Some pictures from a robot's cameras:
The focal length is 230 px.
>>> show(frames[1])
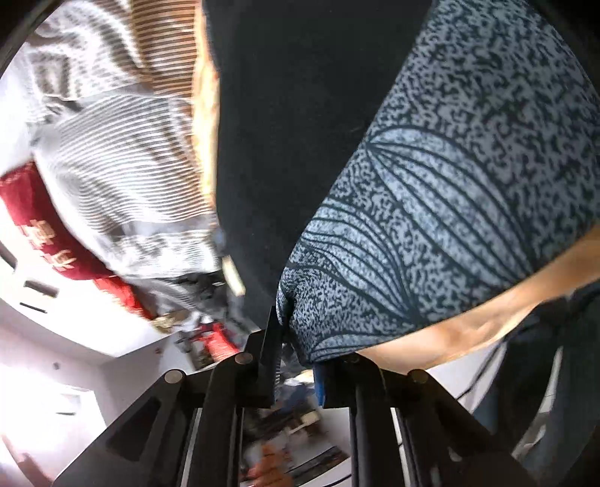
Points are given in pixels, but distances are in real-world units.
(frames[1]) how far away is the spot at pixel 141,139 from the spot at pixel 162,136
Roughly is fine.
53 millimeters
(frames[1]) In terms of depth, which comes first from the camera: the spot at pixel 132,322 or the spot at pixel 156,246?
the spot at pixel 156,246
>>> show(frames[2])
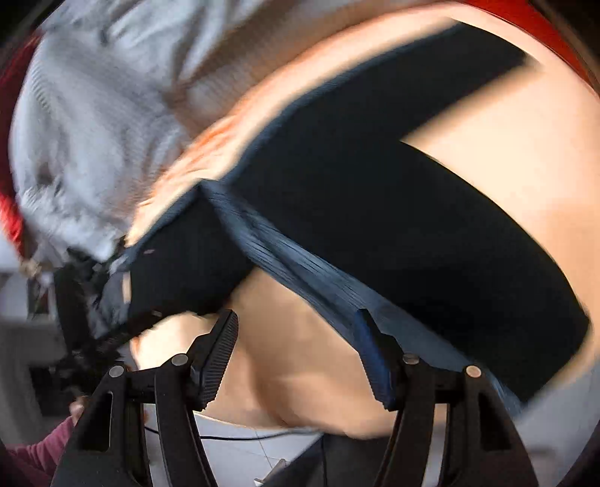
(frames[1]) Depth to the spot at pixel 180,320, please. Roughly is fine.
1322 millimeters
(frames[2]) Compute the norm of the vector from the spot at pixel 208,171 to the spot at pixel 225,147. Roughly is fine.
51 millimeters
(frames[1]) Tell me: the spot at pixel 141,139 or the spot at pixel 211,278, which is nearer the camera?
the spot at pixel 141,139
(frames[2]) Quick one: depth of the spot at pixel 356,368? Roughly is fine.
176 millimeters
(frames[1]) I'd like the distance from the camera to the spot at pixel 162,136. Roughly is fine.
389 millimeters
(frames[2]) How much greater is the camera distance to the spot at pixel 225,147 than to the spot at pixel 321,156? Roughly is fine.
127 millimeters
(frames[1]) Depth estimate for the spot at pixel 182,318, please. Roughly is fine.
1324 millimeters
